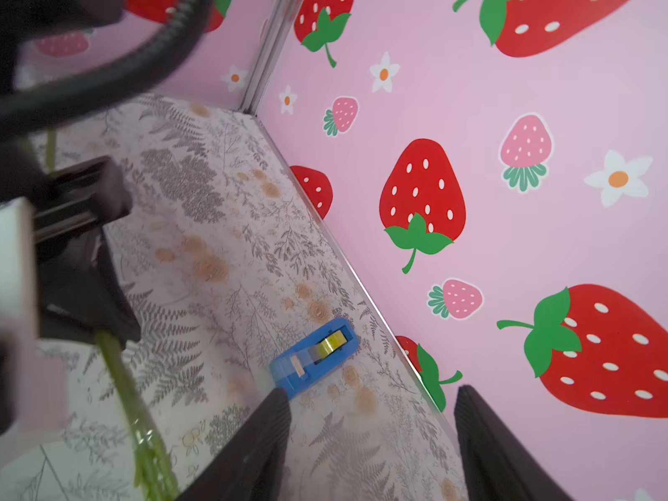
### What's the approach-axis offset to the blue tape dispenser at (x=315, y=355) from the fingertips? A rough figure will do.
It's 0.21 m.

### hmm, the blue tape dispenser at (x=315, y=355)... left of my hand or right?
Should be left.

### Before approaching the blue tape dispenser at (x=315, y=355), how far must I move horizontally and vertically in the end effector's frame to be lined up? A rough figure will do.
It's 0.08 m left and 0.20 m down.

